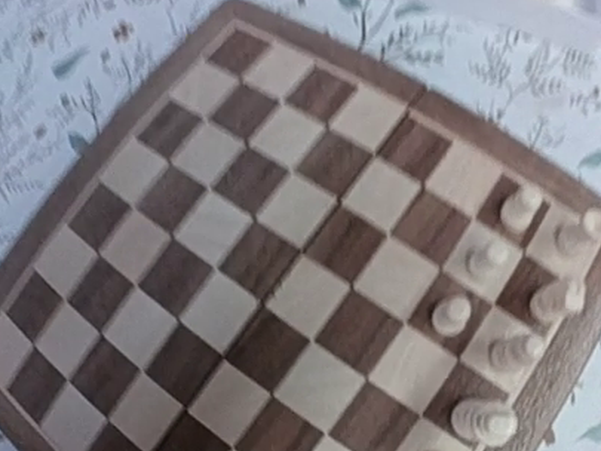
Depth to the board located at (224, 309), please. 23.3cm
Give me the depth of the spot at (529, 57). 29.2cm
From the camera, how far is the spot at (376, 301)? 22.6cm
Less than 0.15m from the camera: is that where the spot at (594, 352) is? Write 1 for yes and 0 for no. 0
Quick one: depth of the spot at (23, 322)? 24.4cm
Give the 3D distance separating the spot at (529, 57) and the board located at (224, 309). 24.2cm
